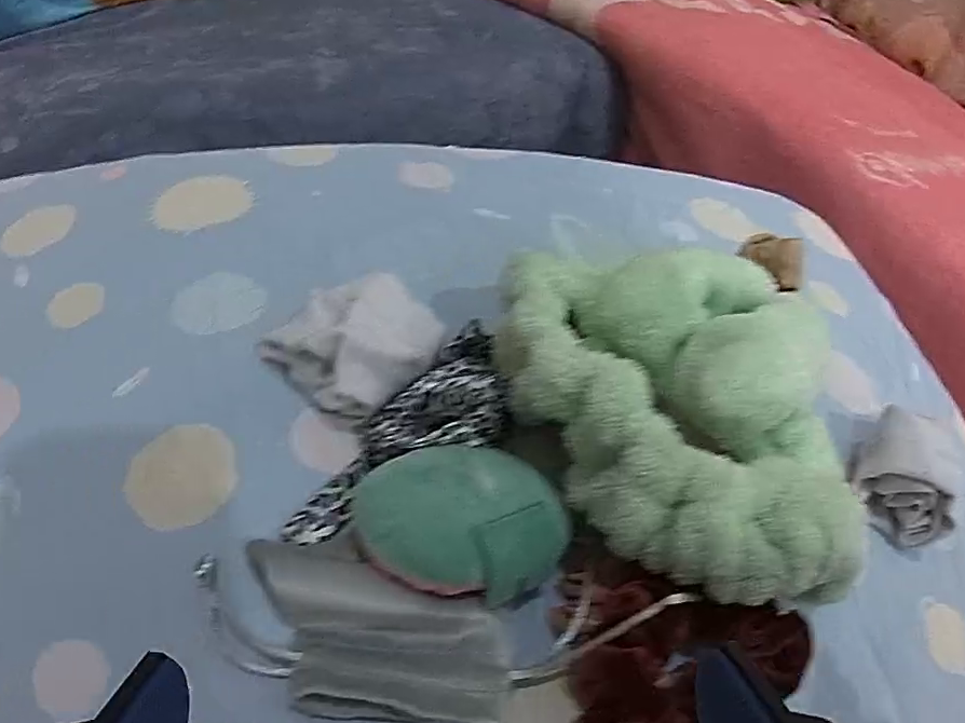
**Question:** Determine the distance from the green fluffy cloth seen at <660, 499> to the white rag seen at <366, 338>.
A: 12.2 centimeters
B: 25.0 centimeters
**Answer:** A

**Question:** Estimate the white rag seen at <366, 338>'s real width, not how big it looks in the image.
A: 5.9 centimeters
B: 2.8 centimeters
**Answer:** A

**Question:** The white rag seen at <366, 338> or the green fluffy cloth, which one's closer?
A: the white rag
B: the green fluffy cloth
**Answer:** B

